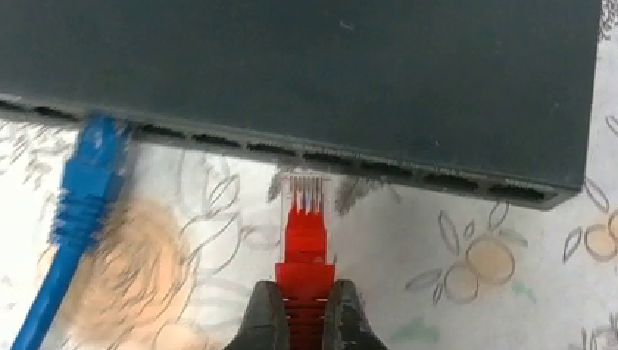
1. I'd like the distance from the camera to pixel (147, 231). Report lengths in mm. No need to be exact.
Pixel (147, 231) is at a depth of 171 mm.
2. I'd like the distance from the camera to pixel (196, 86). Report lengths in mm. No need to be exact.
Pixel (196, 86) is at a depth of 151 mm.
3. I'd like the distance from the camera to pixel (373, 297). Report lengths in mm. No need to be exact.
Pixel (373, 297) is at a depth of 163 mm.
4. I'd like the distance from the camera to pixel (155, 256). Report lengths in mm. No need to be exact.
Pixel (155, 256) is at a depth of 169 mm.
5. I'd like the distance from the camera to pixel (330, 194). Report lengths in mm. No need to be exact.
Pixel (330, 194) is at a depth of 171 mm.
